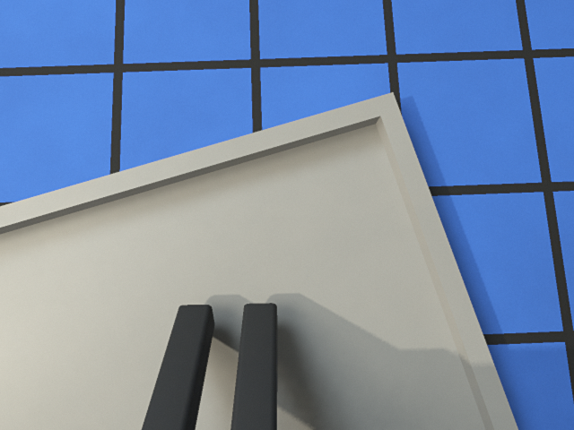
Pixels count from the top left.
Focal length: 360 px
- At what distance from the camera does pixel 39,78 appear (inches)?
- Roughly 6.0 in from the viewpoint.
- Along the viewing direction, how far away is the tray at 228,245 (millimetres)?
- Estimated at 138 mm.
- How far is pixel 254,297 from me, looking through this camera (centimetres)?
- Somewhere near 13.5 cm.
